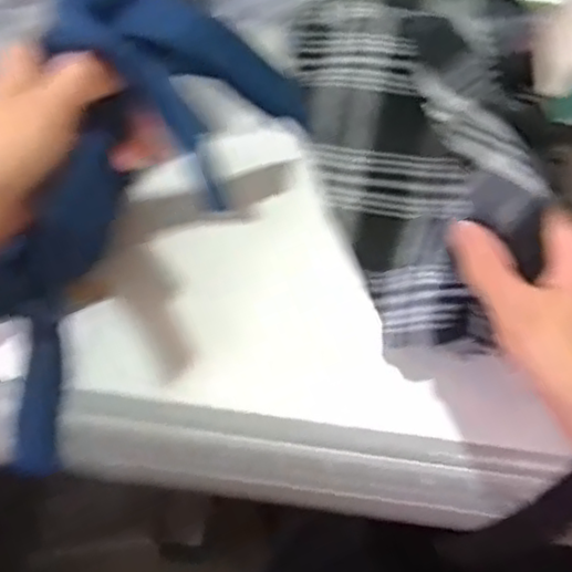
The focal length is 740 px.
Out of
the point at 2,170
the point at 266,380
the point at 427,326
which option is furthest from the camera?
the point at 266,380

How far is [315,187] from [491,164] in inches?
4.21

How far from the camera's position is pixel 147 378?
400 millimetres

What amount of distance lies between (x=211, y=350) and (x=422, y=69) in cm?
20.2

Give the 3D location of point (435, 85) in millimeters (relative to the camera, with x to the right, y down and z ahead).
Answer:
(84, -113, 426)

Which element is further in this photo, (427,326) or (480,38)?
(480,38)

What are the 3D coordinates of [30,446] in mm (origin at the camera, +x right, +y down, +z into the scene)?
(-136, 86, 390)

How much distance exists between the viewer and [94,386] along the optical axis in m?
0.39

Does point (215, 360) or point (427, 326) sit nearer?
point (427, 326)

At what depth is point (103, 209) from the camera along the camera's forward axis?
1.314 ft

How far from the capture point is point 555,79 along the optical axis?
35.4 centimetres

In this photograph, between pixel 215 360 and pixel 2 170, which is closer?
pixel 2 170

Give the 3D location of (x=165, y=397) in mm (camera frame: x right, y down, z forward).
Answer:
(-66, 61, 402)

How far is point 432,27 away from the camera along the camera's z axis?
44.4 cm

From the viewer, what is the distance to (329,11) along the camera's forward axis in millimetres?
466

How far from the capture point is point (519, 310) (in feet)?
1.10

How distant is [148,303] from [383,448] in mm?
150

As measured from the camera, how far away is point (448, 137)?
39.3cm

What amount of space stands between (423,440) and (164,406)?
138 millimetres

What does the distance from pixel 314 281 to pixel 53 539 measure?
29.74 inches

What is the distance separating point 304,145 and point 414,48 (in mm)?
87

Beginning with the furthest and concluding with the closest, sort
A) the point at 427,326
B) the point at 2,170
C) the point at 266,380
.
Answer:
1. the point at 266,380
2. the point at 427,326
3. the point at 2,170

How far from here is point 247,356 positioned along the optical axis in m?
0.41
